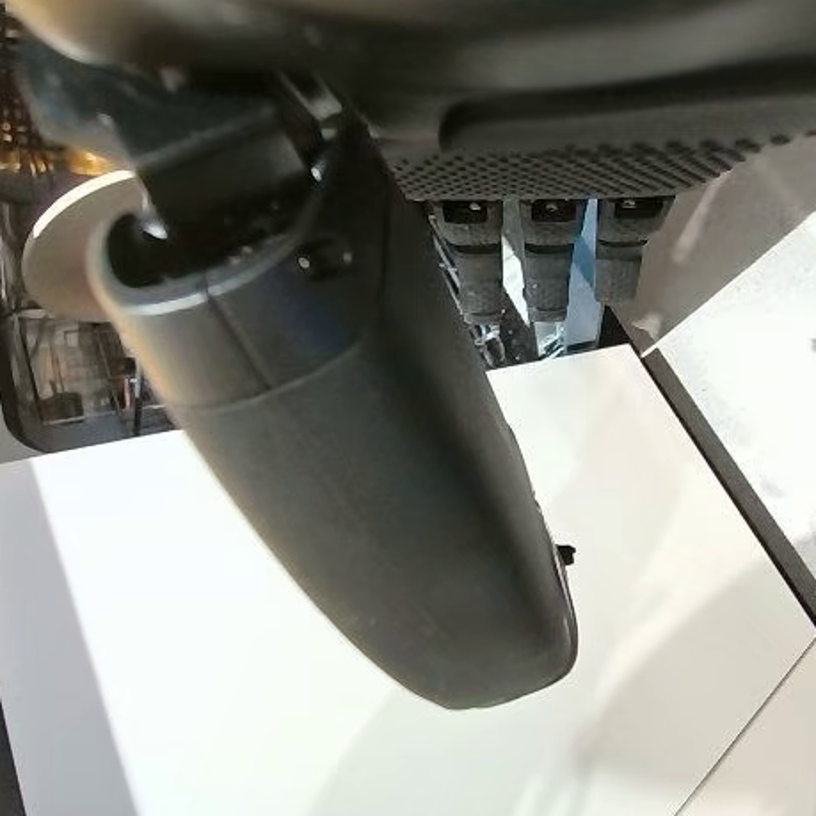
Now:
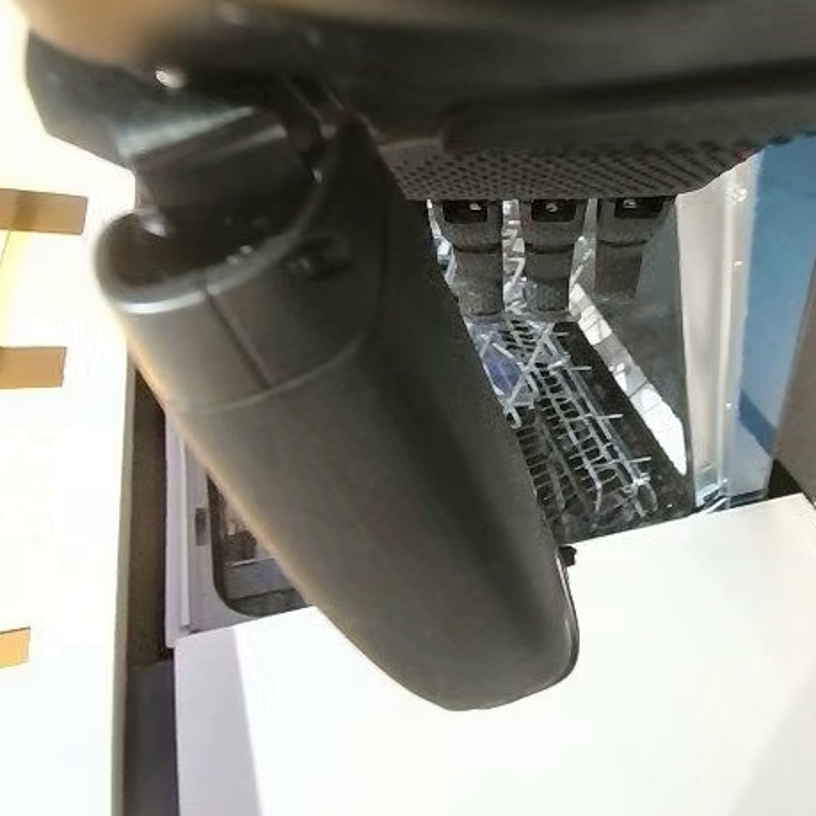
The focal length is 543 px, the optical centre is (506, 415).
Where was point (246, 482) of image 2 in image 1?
on the gripper
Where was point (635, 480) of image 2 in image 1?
[486, 334]
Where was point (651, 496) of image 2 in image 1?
[500, 348]
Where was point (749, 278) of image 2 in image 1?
hidden
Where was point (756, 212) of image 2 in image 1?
hidden
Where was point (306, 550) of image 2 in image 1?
on the gripper
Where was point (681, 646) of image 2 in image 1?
hidden
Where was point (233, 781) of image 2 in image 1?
[51, 603]
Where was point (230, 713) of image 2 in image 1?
[38, 544]
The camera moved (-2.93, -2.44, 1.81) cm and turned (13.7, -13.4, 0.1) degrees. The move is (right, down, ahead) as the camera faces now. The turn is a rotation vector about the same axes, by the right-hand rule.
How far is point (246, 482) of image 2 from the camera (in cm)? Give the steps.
Same point in image 1: it moves with the camera, so can't triangulate
Depth by eye: about 6.0 cm
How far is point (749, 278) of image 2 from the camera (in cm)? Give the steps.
Same point in image 1: hidden, so can't triangulate
Depth by eye: about 36.6 cm
